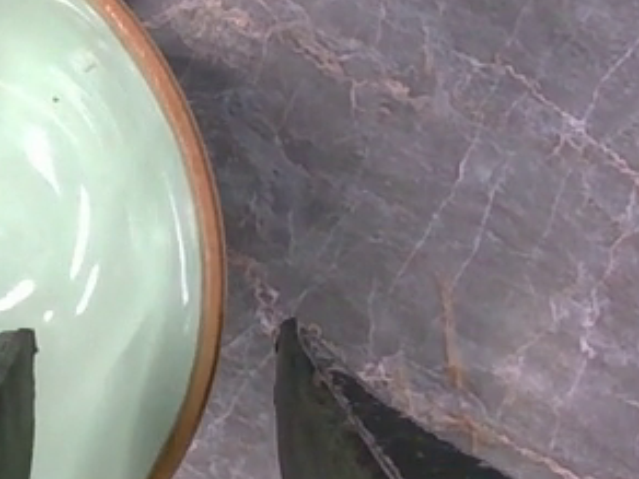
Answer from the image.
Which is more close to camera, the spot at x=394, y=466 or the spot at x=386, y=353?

The spot at x=394, y=466 is closer.

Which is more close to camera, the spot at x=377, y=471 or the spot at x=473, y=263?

The spot at x=377, y=471 is closer.

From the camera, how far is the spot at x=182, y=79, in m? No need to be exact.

Close to 0.20 m.

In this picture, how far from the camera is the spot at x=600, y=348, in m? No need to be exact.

Maybe 0.20 m.

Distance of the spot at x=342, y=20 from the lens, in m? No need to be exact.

Roughly 0.20 m.

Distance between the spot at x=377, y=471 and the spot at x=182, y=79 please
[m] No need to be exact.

Just about 0.13 m.

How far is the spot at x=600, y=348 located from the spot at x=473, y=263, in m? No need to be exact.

Around 0.03 m, point to point.

